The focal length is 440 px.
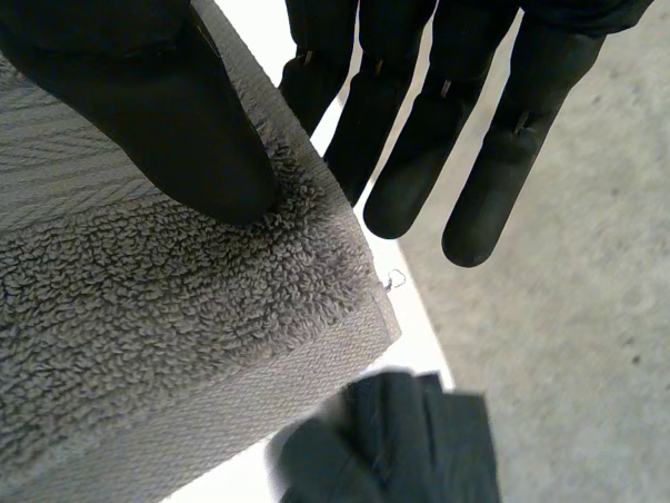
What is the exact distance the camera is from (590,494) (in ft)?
1.786

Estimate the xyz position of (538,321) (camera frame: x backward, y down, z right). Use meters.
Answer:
(-0.527, 0.084, 0.245)

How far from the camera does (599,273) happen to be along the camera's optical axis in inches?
19.27

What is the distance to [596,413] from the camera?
0.521 m

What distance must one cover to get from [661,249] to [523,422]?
10.38 inches

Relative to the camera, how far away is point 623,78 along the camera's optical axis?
44.3 cm

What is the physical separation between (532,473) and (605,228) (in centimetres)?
33.1

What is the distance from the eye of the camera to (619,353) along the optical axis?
497 mm

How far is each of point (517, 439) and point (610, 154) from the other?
0.368m

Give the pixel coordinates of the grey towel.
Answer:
[147, 321]

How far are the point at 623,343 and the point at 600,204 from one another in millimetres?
161

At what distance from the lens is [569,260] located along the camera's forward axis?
500 mm

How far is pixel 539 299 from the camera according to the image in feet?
1.709

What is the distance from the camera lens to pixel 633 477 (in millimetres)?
519

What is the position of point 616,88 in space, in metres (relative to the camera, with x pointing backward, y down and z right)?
(-0.448, -0.167, 0.289)
